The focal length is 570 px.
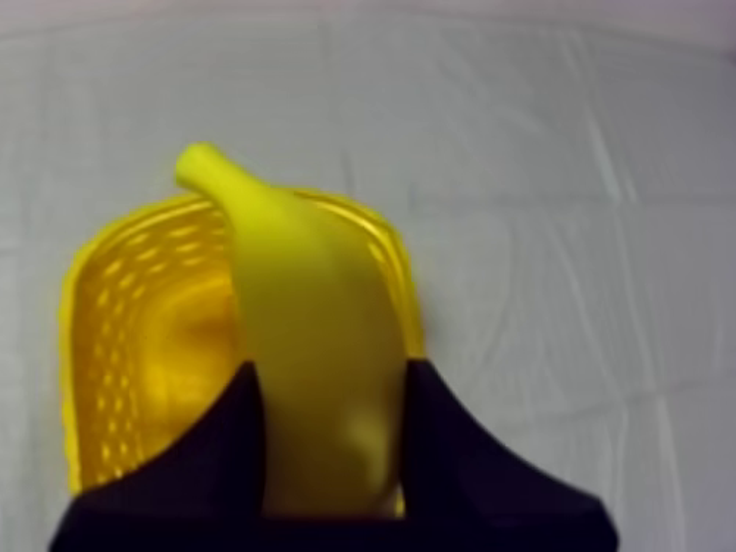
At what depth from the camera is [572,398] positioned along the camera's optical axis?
401mm

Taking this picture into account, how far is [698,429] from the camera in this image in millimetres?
417

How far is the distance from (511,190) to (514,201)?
0.010 metres

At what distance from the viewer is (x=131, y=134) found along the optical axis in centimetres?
39.0

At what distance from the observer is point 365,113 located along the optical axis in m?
0.433

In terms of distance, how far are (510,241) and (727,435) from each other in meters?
0.271

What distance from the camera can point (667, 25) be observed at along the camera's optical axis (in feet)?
1.730

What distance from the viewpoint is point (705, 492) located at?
402 millimetres

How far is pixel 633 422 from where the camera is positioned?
1.332ft

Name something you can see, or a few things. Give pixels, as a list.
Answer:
- banana (287,264)

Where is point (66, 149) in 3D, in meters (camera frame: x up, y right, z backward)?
(0.095, -0.224, -0.376)

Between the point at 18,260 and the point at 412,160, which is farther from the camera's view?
the point at 412,160

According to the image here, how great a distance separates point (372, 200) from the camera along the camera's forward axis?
0.413 meters

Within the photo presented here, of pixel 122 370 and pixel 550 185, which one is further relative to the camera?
pixel 550 185

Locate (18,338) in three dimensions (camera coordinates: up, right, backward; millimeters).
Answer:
(-42, -237, -334)

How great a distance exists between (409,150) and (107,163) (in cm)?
22.7

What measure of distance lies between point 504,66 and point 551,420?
30.4cm
